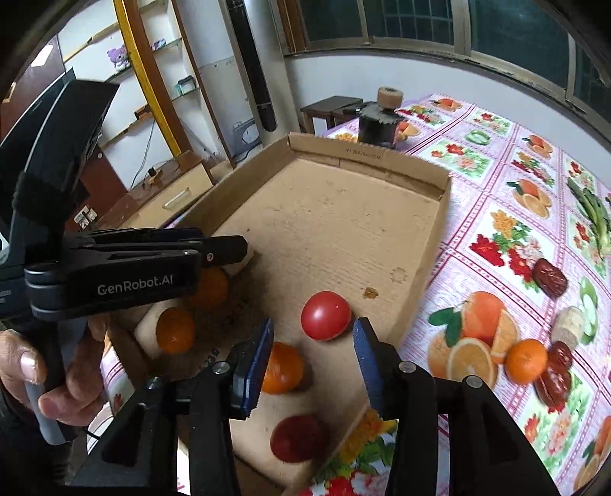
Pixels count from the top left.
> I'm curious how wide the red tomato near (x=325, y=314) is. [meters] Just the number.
0.029
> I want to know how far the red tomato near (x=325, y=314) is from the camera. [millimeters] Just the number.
138
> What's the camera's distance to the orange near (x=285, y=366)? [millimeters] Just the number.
124
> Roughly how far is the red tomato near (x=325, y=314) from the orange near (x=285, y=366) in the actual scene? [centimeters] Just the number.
3.9
